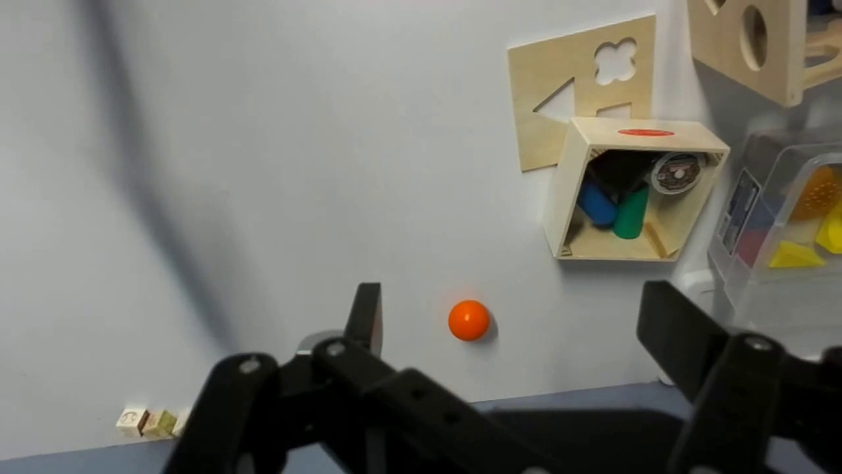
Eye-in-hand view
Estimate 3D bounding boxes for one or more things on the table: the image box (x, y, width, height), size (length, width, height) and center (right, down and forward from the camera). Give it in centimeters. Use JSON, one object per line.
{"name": "wooden box", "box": [544, 117, 186, 144], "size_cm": [14.5, 14.1, 7.0], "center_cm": [20.4, -4.4, 48.2]}

